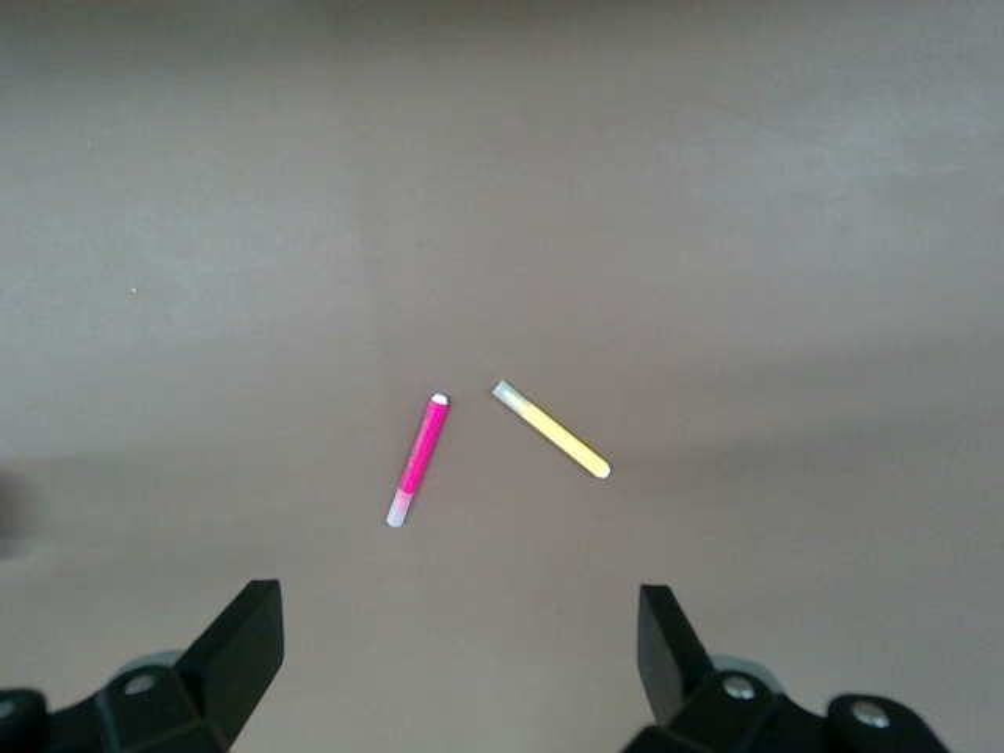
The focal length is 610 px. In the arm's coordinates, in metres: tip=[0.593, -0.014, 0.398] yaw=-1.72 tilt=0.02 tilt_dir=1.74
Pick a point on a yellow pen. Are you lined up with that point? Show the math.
Yellow pen: at (518, 403)
Going straight down, the gripper lands at: (500, 390)
Gap right in the picture ≈ 0.016 m
Gap up in the picture ≈ -0.013 m
Picture right, in the arm's axes = (cos(yaw), sin(yaw)) = (cos(-1.72), sin(-1.72)) = (-0.149, -0.989)
Picture up, in the arm's axes = (-sin(yaw), cos(yaw)) = (0.989, -0.149)
Move = gap right * picture right + gap up * picture up = 0.016 * (-0.149, -0.989) + (-0.013) * (0.989, -0.149) = (-0.015, -0.014) m
New position = tip + move = (0.593, -0.014) + (-0.015, -0.014) = (0.578, -0.028) m
Distance to move = sqrt((-0.015)^2 + (-0.014)^2) = 0.021 m
Lined up (within 0.02 m)? 0.021 >= 0.02, so no
